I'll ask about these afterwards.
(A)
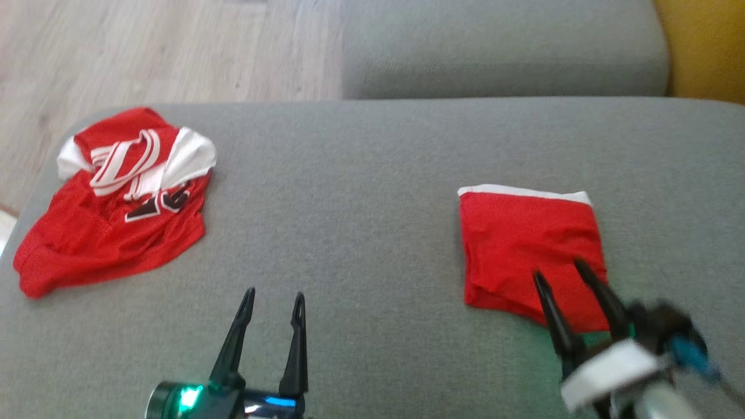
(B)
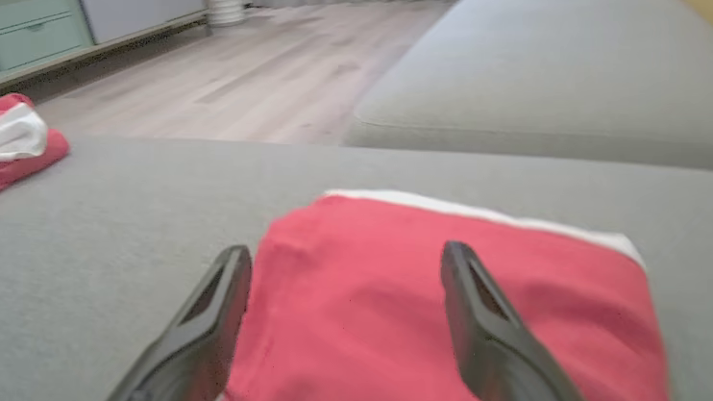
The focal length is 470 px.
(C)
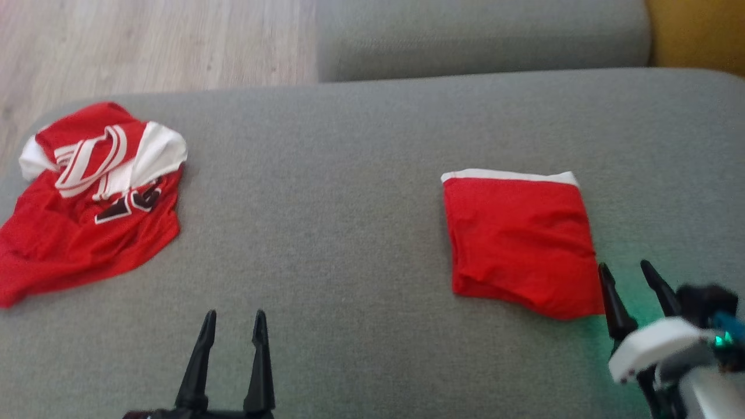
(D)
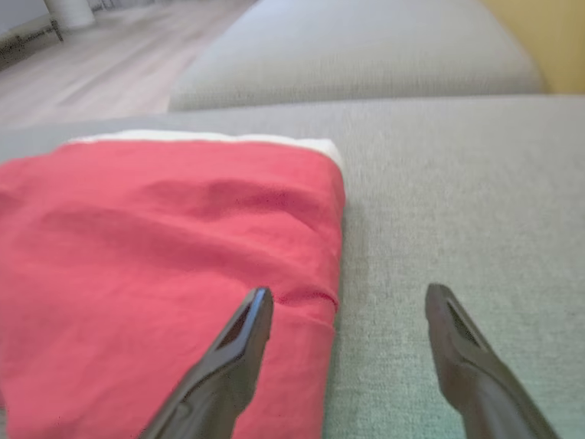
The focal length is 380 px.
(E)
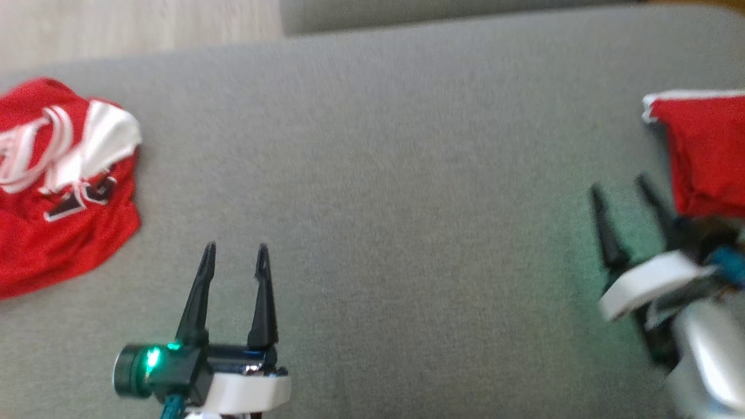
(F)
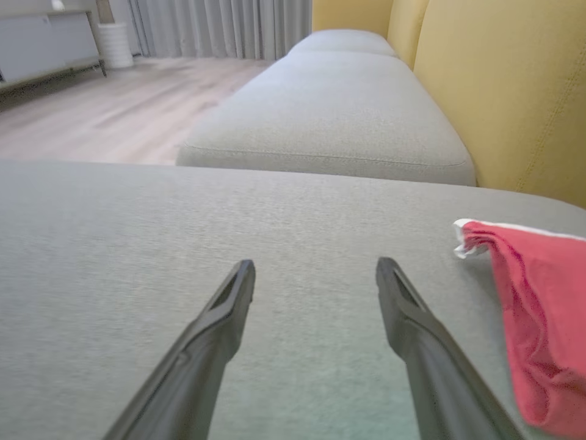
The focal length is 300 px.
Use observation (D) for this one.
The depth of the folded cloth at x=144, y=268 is 0.15 m.
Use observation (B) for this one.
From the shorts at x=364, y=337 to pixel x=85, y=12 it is 2.56 m.
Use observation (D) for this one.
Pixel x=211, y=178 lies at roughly 0.17 m from the camera.
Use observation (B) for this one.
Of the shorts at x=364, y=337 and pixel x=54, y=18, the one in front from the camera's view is the shorts at x=364, y=337.
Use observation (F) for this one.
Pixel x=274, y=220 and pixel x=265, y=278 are 0.07 m apart.
